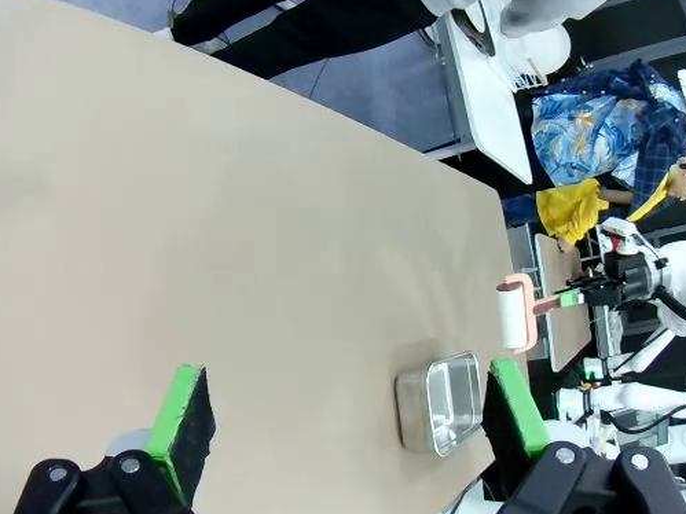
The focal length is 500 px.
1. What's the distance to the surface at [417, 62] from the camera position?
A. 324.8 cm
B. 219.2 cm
A. 324.8 cm
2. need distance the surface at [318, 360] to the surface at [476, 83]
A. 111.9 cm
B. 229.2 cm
A. 111.9 cm
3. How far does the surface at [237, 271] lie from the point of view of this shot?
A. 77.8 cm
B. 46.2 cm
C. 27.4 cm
B. 46.2 cm
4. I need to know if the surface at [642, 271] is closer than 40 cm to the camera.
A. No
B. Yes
A. No
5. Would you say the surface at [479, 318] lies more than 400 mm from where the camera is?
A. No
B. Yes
B. Yes
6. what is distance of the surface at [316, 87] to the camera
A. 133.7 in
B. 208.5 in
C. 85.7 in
C. 85.7 in
